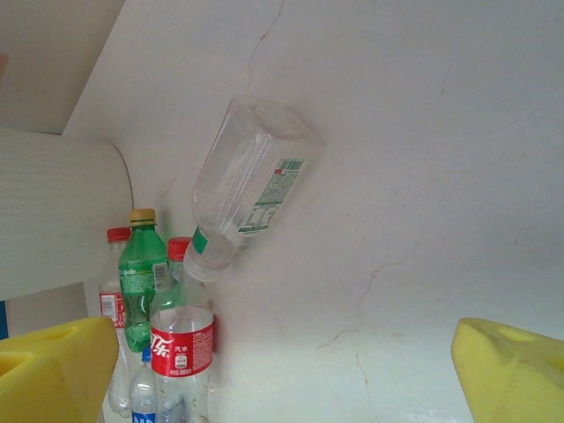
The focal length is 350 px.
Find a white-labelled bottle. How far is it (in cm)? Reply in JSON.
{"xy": [251, 185], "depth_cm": 23.5}
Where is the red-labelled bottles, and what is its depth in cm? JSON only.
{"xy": [180, 344], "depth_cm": 32.4}
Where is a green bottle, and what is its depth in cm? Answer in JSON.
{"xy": [141, 272], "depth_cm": 38.2}
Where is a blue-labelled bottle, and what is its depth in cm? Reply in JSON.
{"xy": [146, 391], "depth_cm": 40.5}
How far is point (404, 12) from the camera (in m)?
0.202
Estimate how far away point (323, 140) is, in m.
0.250
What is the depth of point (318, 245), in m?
0.259
